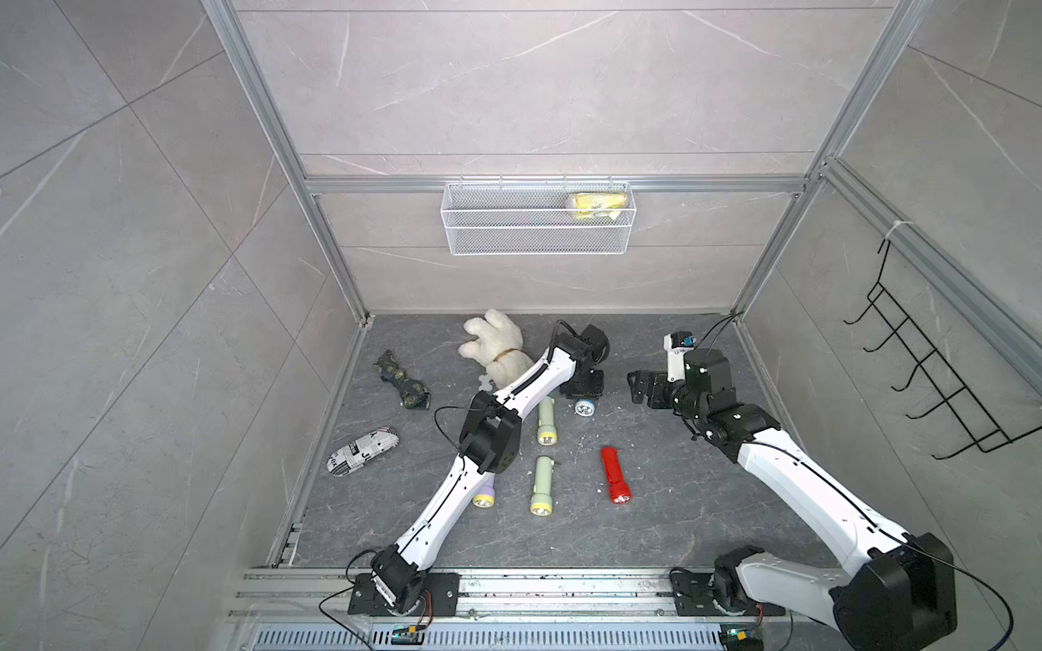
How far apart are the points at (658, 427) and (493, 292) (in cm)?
61.0
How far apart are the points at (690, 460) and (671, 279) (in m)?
0.53
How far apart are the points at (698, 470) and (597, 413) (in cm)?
26.6
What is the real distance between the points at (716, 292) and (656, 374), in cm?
64.2
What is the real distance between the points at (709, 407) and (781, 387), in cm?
65.6
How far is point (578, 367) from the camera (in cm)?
78.5
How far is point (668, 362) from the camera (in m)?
0.73
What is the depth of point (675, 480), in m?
0.90
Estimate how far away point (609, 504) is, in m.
0.86
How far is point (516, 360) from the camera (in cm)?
98.7
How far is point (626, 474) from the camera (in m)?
0.91
